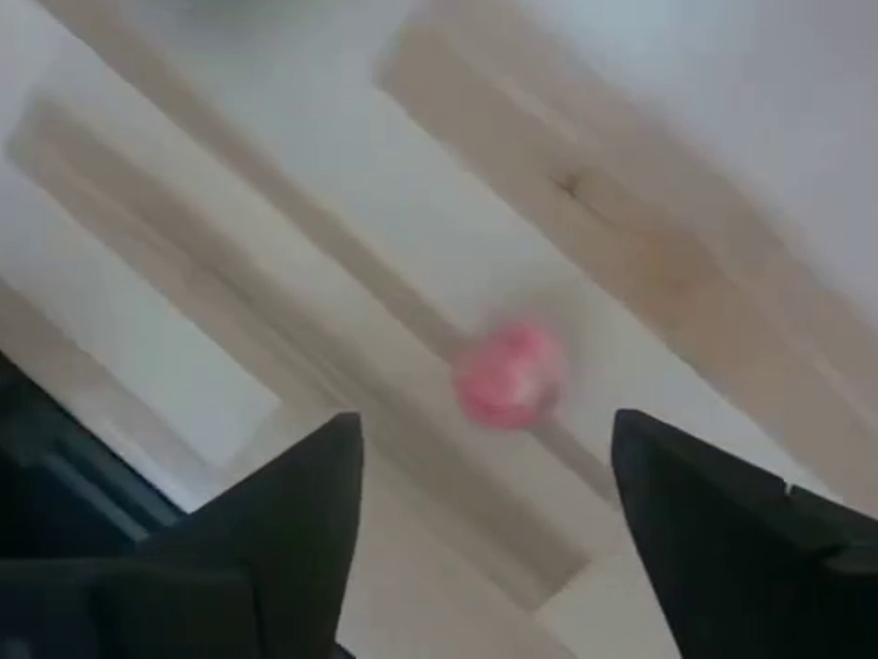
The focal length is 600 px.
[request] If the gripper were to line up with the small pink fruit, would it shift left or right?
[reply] For the small pink fruit, it's right.
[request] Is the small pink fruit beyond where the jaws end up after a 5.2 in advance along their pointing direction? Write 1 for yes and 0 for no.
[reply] 0
